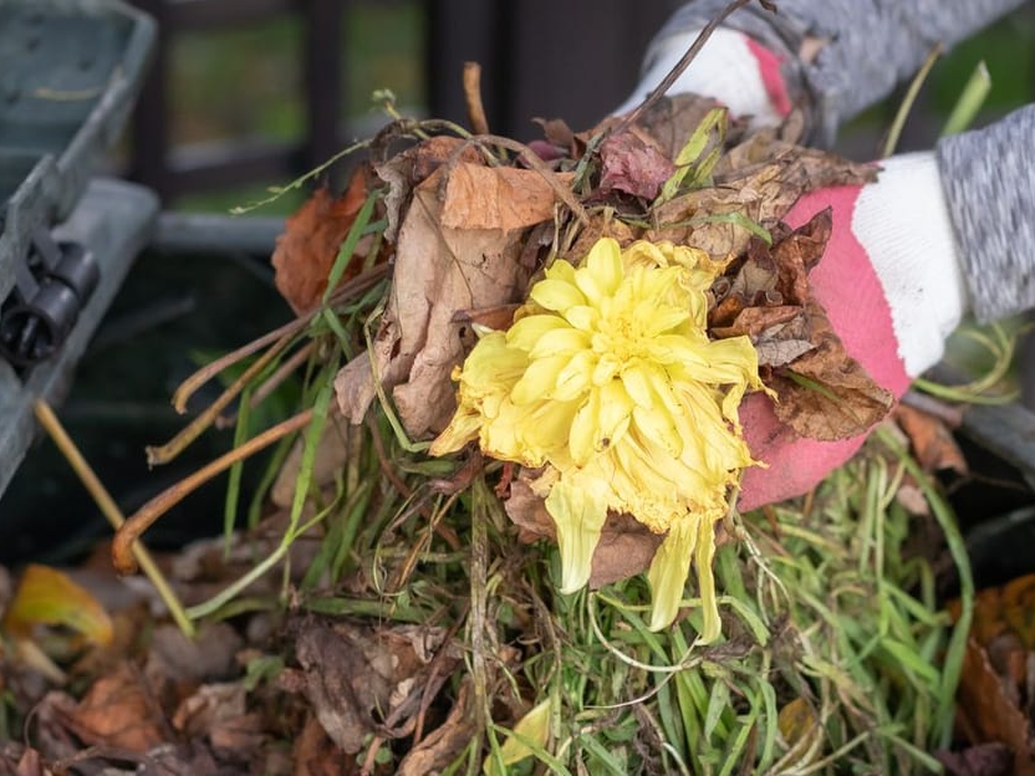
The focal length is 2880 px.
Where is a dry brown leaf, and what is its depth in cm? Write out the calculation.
Position in the image: (438, 305)
Edges: (407, 430), (444, 175)
Apparent size = √((444 − 407)² + (430 − 175)²) = 258 px
Real size ≈ 9.0 cm
Depth = focal length × real size ÷ apparent size = 2880 × 9.0 ÷ 258 = 100.5 cm
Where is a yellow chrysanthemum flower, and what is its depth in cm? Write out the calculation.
Position in the image: (620, 407)
Edges: (581, 264), (705, 637)
Apparent size = √((705 − 581)² + (637 − 264)²) = 393 px
Real size ≈ 13.0 cm
Depth = focal length × real size ÷ apparent size = 2880 × 13.0 ÷ 393 = 95.3 cm
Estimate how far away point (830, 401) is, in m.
1.007
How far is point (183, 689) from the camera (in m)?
1.206
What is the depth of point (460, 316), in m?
0.996
